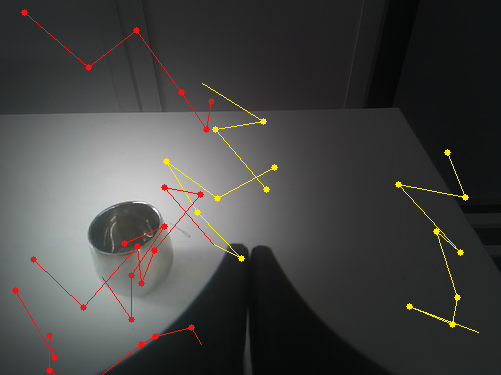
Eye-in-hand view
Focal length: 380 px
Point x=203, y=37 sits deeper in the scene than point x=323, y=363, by 98 cm.
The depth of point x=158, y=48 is 108 cm.
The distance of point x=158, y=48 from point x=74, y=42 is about 23 cm.
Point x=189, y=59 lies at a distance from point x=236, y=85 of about 15 cm.
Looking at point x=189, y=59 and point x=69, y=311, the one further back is point x=189, y=59.
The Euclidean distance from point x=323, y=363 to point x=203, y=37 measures 106 cm.
